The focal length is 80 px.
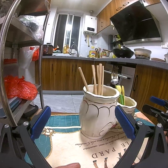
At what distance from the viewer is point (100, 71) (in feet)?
0.687

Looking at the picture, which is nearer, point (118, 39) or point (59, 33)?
point (118, 39)

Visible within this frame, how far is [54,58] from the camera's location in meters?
1.380

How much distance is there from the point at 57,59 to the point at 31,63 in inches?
19.19

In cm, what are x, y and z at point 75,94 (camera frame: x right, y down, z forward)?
(-17.4, 23.2, 168.2)

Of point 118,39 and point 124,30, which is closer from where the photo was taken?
point 124,30

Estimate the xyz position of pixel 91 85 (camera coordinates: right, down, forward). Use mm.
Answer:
(19, 5, 205)

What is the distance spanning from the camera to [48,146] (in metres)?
0.130

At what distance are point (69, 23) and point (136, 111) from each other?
2.503 meters

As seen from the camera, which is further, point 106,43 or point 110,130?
point 106,43

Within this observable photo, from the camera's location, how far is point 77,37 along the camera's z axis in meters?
1.984

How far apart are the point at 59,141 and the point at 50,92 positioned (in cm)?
153.0

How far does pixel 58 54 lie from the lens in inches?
73.89

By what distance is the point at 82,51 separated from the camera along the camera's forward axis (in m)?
2.000

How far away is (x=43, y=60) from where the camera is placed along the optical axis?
4.370 ft

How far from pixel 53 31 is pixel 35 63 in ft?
3.761

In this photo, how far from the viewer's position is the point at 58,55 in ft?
4.514
